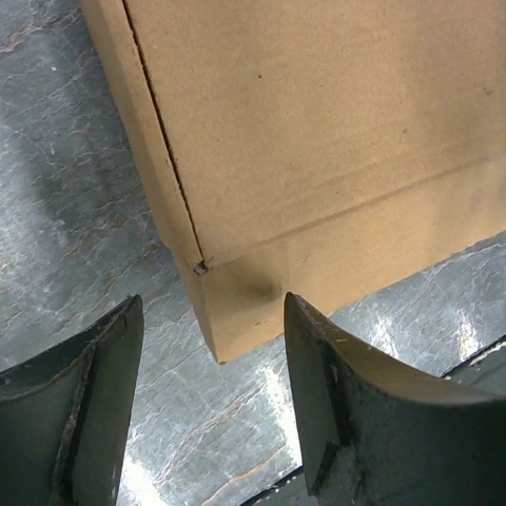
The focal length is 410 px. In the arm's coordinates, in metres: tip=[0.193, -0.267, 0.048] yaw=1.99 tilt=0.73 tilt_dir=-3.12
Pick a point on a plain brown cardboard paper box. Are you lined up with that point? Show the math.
Plain brown cardboard paper box: at (328, 147)
Where the gripper would land if it went straight down: (211, 308)
Offset right in the picture ~ 0.036 m
Offset up in the picture ~ 0.055 m
Picture right, in the arm's axes = (cos(yaw), sin(yaw)) = (cos(1.99), sin(1.99)) = (-0.407, 0.913)
Picture up, in the arm's axes = (-sin(yaw), cos(yaw)) = (-0.913, -0.407)
Move = offset right * picture right + offset up * picture up = 0.036 * (-0.407, 0.913) + 0.055 * (-0.913, -0.407) = (-0.065, 0.010) m
New position = tip + move = (0.193, -0.267) + (-0.065, 0.010) = (0.128, -0.257) m
Distance to move = sqrt((-0.065)**2 + 0.010**2) = 0.066 m
Lined up (within 0.02 m)? 0.066 >= 0.02, so no
